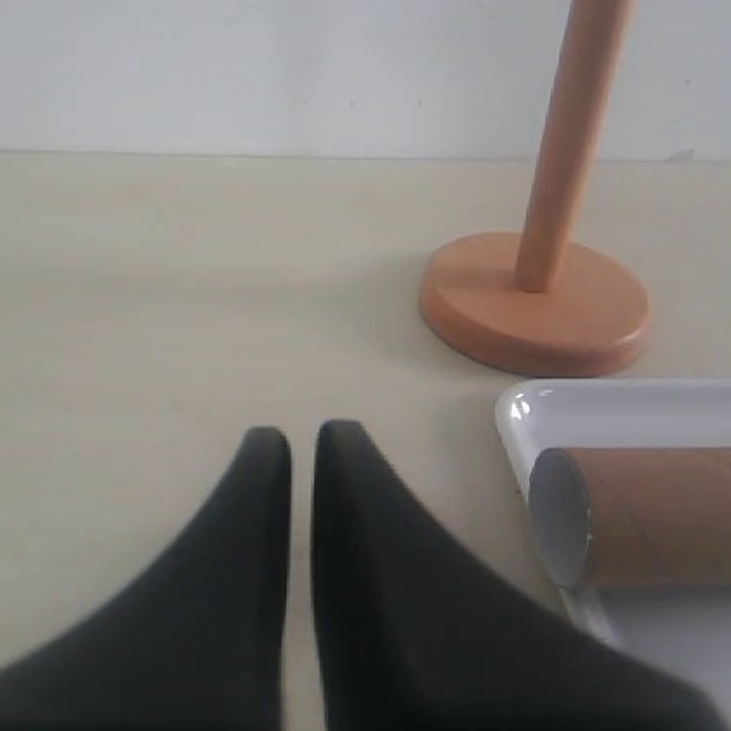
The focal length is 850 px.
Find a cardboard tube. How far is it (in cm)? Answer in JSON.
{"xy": [624, 516], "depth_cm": 29.7}
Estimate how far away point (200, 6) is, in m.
0.616
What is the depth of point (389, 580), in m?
0.076
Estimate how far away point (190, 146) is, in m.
0.676
